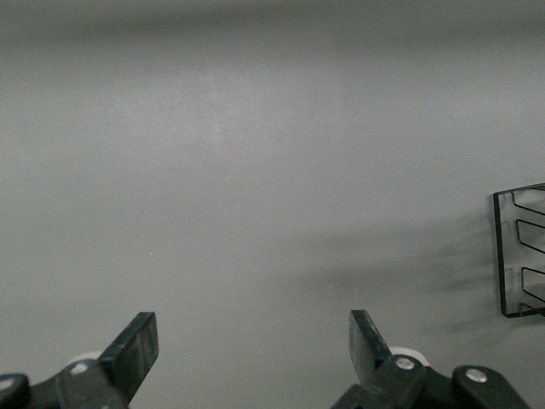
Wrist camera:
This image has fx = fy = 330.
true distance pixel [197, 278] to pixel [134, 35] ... 42.5 cm.
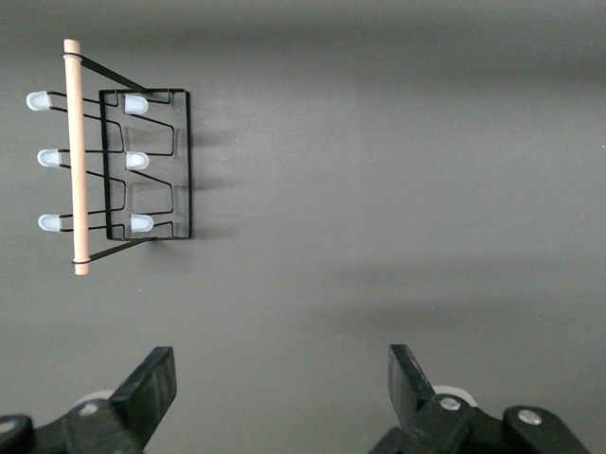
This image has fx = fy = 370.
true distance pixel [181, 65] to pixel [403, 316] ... 51.9 cm.
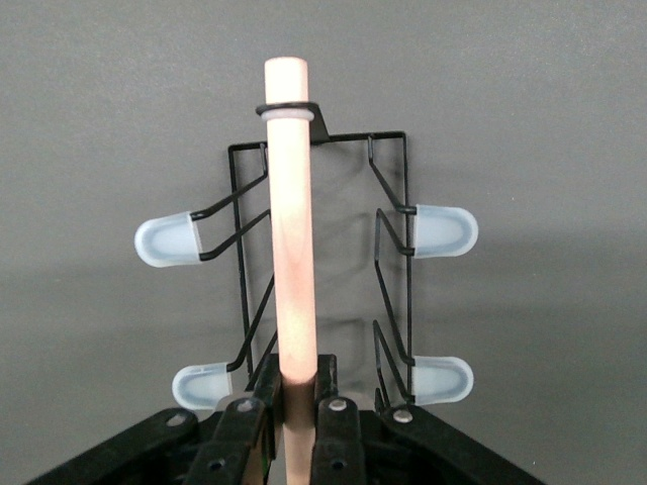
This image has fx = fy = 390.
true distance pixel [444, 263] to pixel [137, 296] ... 25.2 cm.
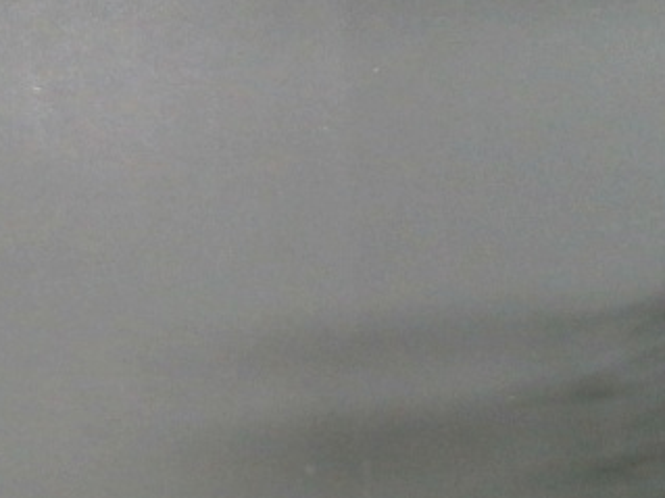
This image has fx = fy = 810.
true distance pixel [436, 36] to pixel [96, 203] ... 25.9 cm.
